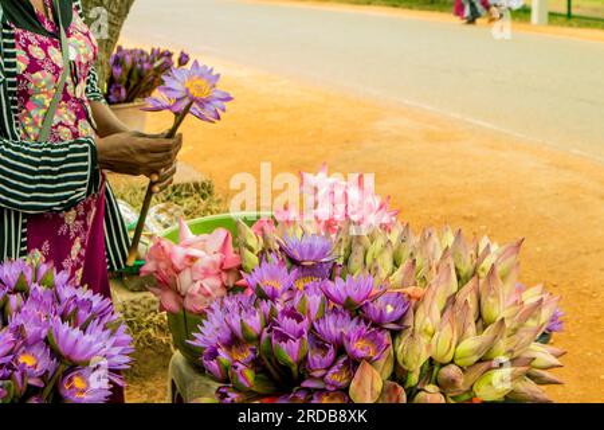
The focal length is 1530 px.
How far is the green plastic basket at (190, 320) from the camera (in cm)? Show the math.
Edge pixels: (265, 214), (194, 364)
Real span ≈ 26.7 cm
Apparent span = √((265 - 194)² + (364 - 214)²) = 166 px
Depth = focal length · real span / apparent span = 1530 · 26.7 / 166 = 246.1 cm
